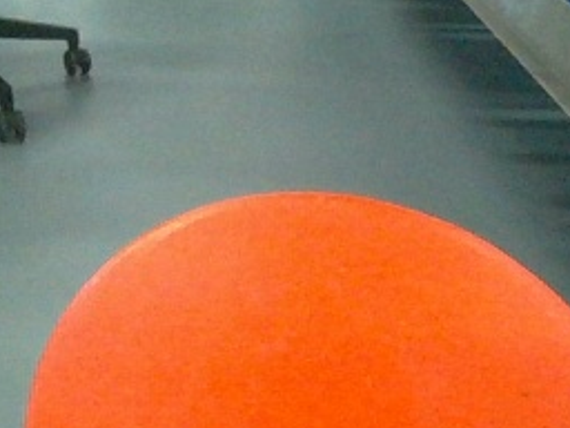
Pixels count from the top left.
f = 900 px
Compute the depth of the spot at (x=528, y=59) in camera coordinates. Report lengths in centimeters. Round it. Approx. 119 centimeters
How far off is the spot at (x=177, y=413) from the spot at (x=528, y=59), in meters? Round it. Approx. 1.19 meters
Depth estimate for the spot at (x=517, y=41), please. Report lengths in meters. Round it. Approx. 1.23 meters
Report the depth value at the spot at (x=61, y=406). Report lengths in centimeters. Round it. Approx. 6 centimeters
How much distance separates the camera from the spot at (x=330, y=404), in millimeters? Approx. 63 millimeters
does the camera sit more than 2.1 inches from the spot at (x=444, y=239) Yes
